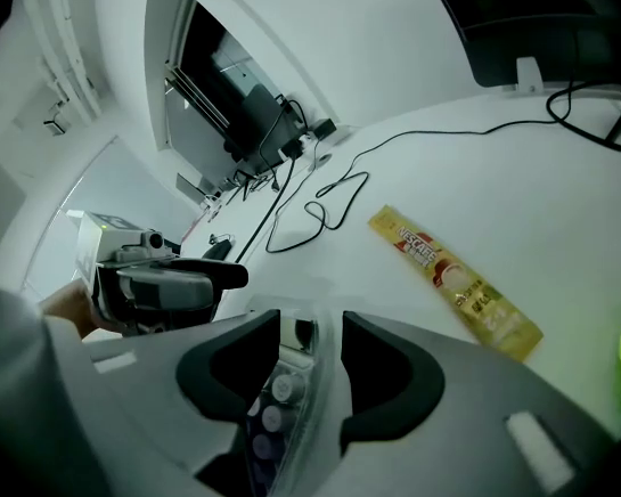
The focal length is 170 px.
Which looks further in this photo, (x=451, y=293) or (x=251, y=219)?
(x=251, y=219)

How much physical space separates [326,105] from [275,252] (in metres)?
0.470

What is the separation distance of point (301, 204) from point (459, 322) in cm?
26.7

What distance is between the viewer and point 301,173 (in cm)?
39.7

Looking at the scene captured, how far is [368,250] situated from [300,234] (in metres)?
0.110

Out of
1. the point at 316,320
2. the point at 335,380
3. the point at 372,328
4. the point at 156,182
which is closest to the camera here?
the point at 372,328

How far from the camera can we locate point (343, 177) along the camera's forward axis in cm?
25.9

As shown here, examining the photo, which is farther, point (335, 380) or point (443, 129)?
point (443, 129)

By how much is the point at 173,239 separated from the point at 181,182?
97.2 cm

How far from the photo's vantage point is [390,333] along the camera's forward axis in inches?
2.73

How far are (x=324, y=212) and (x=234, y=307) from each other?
0.187 meters

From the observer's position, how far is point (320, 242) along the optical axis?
199 millimetres

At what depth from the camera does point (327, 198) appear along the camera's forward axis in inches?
9.77

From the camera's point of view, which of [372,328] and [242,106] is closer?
[372,328]

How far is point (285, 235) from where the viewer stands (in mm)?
261

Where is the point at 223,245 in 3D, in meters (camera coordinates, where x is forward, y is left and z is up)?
(0.381, 0.204, 0.004)

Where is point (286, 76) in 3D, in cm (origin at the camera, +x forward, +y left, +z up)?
(35.8, 6.9, 49.6)

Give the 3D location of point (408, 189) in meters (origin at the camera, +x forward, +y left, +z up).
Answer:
(0.161, -0.104, 0.061)

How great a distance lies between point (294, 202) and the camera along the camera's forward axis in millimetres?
316

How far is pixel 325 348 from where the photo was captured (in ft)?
0.399

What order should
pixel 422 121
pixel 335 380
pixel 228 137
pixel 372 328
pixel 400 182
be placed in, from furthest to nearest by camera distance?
pixel 228 137
pixel 422 121
pixel 400 182
pixel 335 380
pixel 372 328

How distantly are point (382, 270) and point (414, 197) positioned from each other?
0.083 m

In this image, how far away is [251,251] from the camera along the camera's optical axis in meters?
0.304
